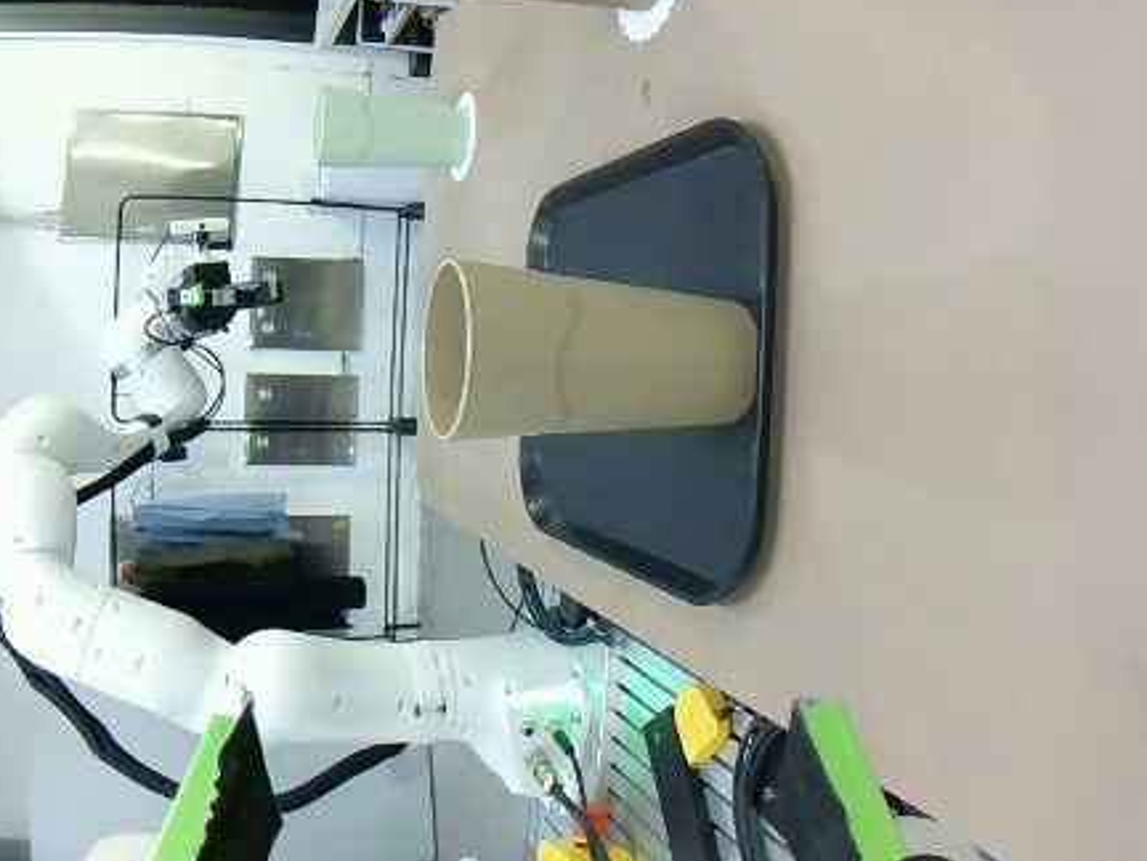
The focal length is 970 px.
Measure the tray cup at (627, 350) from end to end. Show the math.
Physical size: about 16.9 cm
Opposite edges: (423, 350), (755, 350)
Size in pixels = 755 - 423 = 332 px
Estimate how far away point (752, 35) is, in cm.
47.5
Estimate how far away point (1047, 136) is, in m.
0.297
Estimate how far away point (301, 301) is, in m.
4.326
